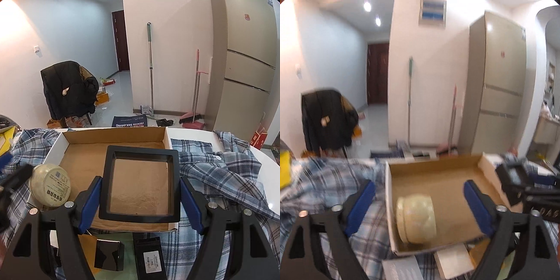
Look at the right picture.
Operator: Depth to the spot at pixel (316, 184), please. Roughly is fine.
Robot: That's 21 cm.
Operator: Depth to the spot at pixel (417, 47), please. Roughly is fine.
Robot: That's 127 cm.
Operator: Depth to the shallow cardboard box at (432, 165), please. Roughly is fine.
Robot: That's 30 cm.
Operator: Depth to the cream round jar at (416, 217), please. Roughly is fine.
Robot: That's 14 cm.
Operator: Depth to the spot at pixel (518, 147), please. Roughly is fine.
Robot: That's 141 cm.
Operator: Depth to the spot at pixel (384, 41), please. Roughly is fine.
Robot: That's 315 cm.
